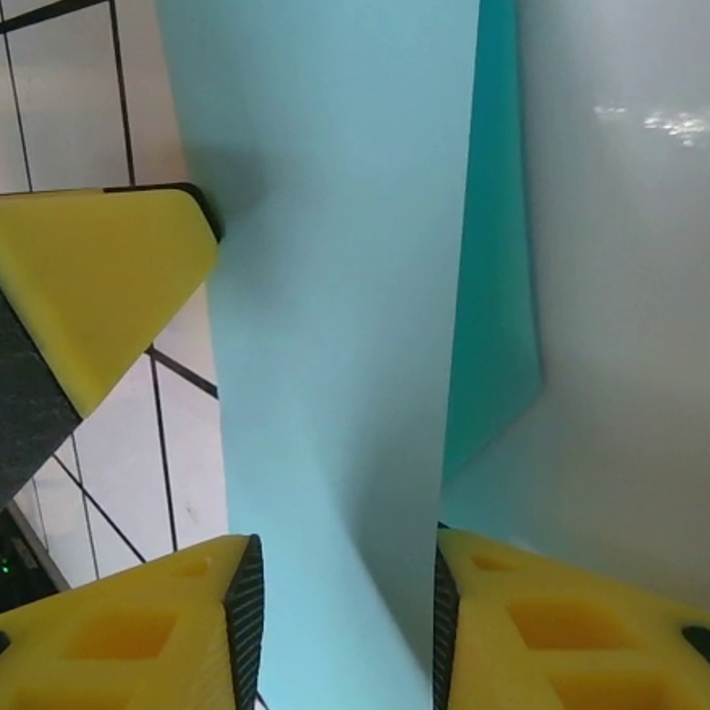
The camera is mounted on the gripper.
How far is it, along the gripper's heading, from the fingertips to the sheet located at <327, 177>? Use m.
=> 0.045 metres
